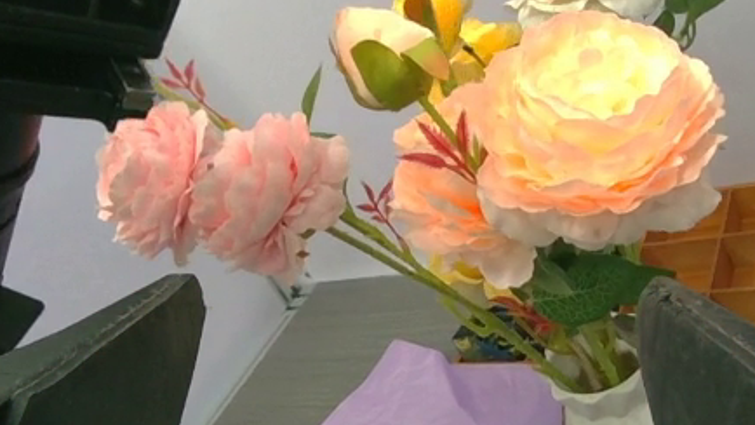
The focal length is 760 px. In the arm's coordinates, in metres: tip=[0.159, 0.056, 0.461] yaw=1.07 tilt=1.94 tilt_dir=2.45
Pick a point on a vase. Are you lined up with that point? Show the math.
Vase: pixel (608, 417)
Where the gripper would land if it went straight down: below the picture
Gap right in the picture ~ 0.000 m
Gap up in the picture ~ 0.190 m
Picture right, in the arm's axes = (cos(yaw), sin(yaw)) = (cos(1.07), sin(1.07)) = (0.480, 0.877)
Picture up, in the arm's axes = (-sin(yaw), cos(yaw)) = (-0.877, 0.480)
Move = gap right * picture right + gap up * picture up = 0.000 * (0.480, 0.877) + 0.190 * (-0.877, 0.480) = (-0.167, 0.091) m
Goal = tip + move = (0.159, 0.056) + (-0.167, 0.091) = (-0.008, 0.147) m
Length of the move = sqrt((-0.167)**2 + 0.091**2) = 0.190 m
Lined up (within 0.02 m)? 0.190 >= 0.02, so no
